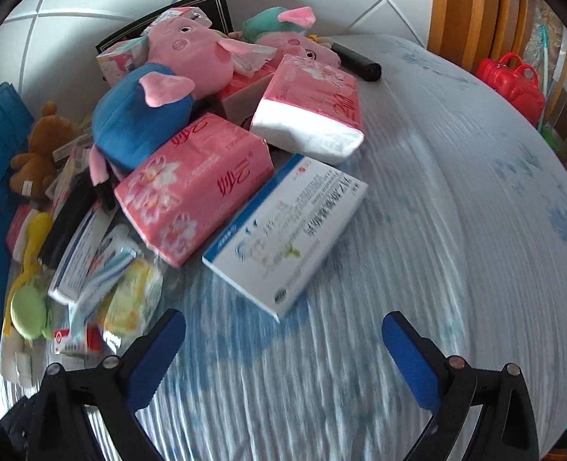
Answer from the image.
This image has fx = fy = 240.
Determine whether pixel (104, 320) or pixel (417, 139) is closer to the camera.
pixel (104, 320)
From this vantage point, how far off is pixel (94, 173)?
around 6.7 in
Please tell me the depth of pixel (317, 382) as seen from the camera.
around 5.1 in
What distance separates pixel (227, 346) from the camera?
around 5.8 in
